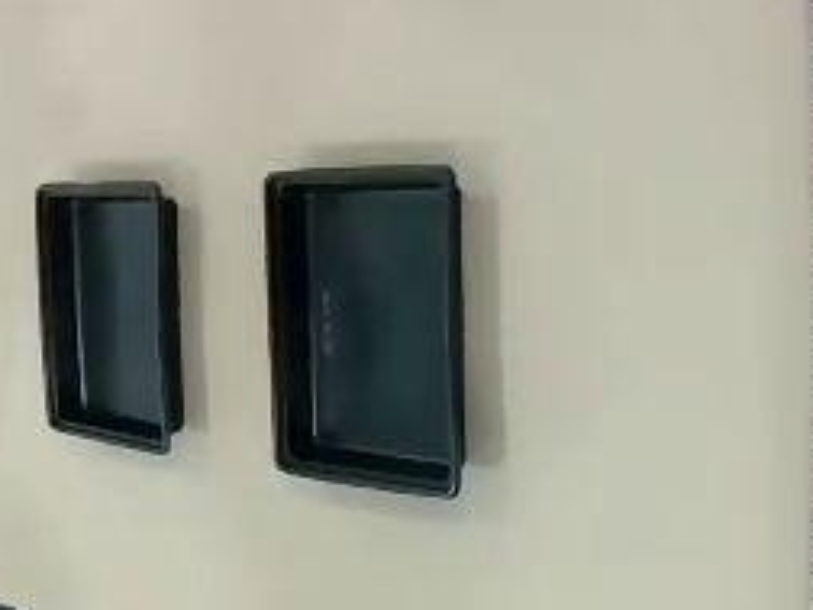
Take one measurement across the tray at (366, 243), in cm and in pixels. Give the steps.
Physical size ≈ 18.8 cm
Edges: (361, 168), (370, 484)
Size in pixels = √((370 − 361)² + (484 − 168)²) = 316 px
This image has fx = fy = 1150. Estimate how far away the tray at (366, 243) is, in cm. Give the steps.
Depth = focal length × physical size ÷ size in pixels = 1150 × 18.8 ÷ 316 = 68.4 cm
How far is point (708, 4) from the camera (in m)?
0.555
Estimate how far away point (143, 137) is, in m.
0.795
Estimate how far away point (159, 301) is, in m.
0.776
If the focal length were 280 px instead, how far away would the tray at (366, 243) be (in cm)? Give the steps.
Depth = focal length × physical size ÷ size in pixels = 280 × 18.8 ÷ 316 = 16.7 cm
